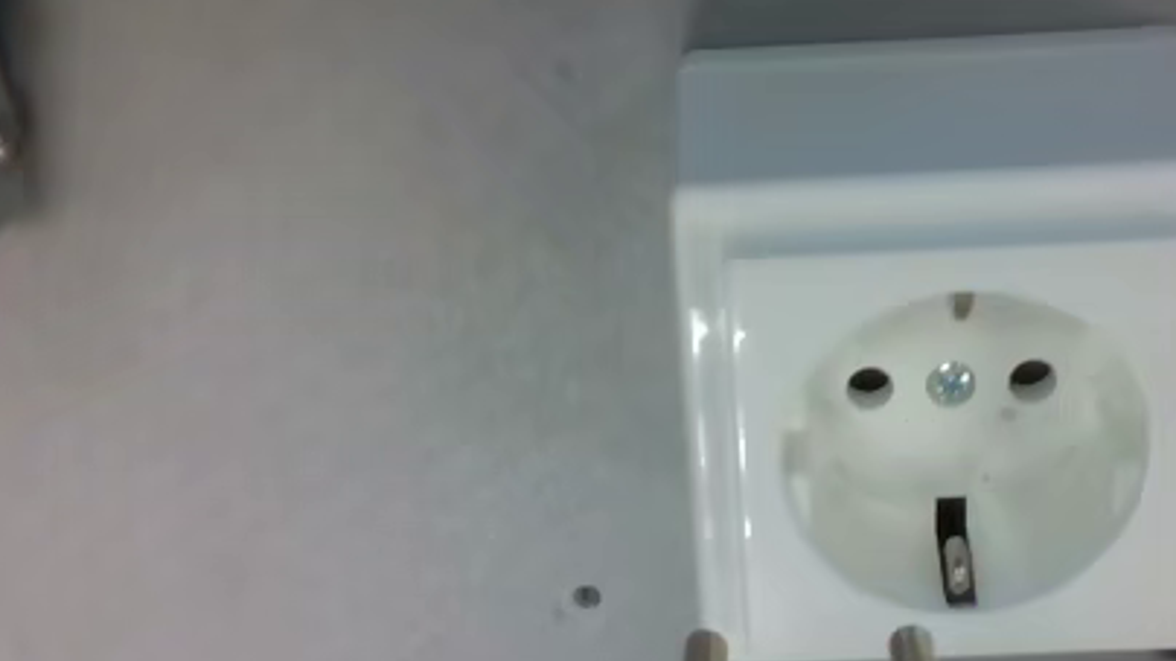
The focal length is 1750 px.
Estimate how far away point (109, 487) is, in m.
0.254
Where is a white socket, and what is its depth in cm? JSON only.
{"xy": [964, 251], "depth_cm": 18.1}
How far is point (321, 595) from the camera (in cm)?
26.3
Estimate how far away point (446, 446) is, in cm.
25.1
